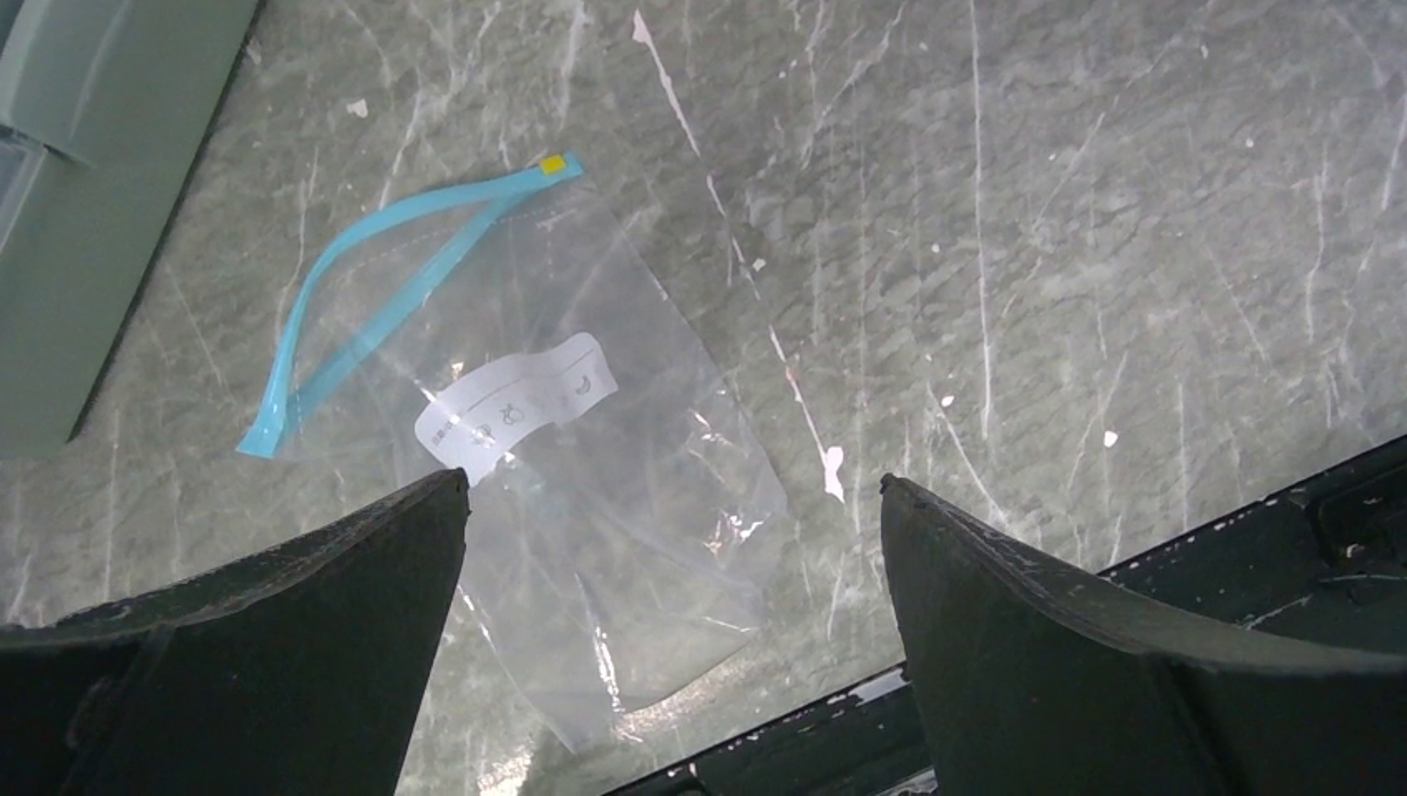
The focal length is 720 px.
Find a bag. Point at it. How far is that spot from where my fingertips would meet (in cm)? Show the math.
Where the fingertips would meet: pixel (672, 486), depth ≈ 14.9 cm
Bag: pixel (500, 372), depth ≈ 32.3 cm
Forward = object depth - fingertip depth = 32.3 - 14.9 = 17.4 cm
Right of the fingertips ≈ -8.5 cm
Down from the fingertips ≈ -3.1 cm
Distance = sqrt(forward^2 + right^2 + down^2) = sqrt(17.4^2 + (-8.5)^2 + (-3.1)^2) = 19.6 cm
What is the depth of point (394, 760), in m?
0.117
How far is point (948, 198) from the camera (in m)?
0.447
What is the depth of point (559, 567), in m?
0.419
